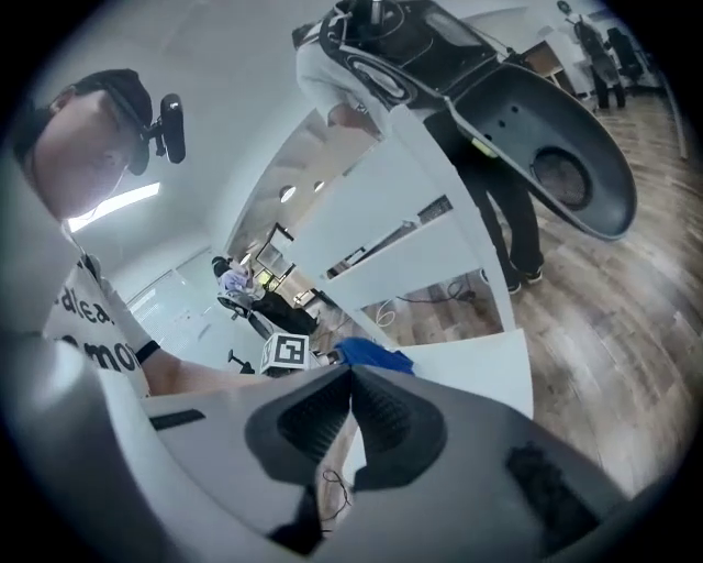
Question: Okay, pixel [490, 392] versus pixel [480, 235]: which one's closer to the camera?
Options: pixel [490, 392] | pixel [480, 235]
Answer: pixel [480, 235]

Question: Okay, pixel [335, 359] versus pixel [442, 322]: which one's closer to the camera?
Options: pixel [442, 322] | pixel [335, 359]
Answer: pixel [335, 359]

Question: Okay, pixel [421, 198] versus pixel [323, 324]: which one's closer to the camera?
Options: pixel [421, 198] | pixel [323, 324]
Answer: pixel [421, 198]

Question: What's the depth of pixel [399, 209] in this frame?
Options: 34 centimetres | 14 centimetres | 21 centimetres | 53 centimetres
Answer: 21 centimetres

